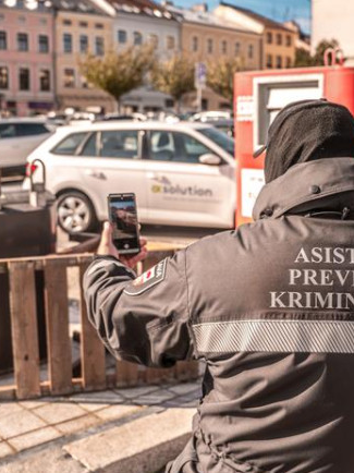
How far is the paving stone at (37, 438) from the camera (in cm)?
401.2
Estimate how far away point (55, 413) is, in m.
4.367
